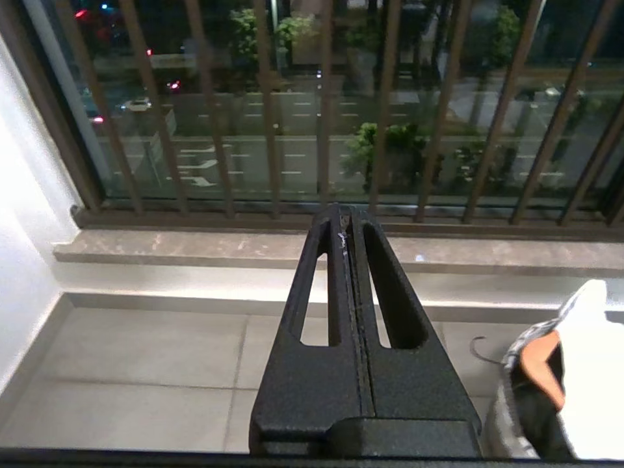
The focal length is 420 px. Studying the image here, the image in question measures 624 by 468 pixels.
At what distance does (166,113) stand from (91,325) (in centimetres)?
71.8

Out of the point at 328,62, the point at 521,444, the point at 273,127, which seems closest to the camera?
the point at 521,444

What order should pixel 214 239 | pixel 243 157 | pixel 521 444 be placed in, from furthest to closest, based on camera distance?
pixel 214 239 → pixel 243 157 → pixel 521 444

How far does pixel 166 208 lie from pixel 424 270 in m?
0.707

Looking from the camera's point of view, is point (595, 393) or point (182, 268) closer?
point (595, 393)

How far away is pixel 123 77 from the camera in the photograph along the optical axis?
929 millimetres

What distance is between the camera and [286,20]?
0.813 m

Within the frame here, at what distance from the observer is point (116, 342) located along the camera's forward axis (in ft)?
4.070

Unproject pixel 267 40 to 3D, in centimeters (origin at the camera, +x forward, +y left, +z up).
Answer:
(83.6, 8.7, 37.8)

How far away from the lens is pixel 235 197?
113.7 centimetres

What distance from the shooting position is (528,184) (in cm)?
103.7

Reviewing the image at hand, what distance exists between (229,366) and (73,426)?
41.7cm

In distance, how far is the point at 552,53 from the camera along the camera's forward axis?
2.754ft

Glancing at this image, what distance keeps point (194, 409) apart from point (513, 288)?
0.918m

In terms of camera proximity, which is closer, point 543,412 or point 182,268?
point 543,412

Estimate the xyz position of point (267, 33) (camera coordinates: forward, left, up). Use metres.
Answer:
(0.827, 0.086, 0.388)

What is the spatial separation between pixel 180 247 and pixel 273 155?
0.367 meters

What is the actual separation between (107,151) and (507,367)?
1.060m

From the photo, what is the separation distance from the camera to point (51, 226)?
1.110 metres

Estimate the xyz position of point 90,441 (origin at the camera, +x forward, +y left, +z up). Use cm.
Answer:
(105.1, 55.7, -52.1)

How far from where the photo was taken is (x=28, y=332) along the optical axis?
3.798 ft

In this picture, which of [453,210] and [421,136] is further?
[453,210]

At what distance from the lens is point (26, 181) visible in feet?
3.322
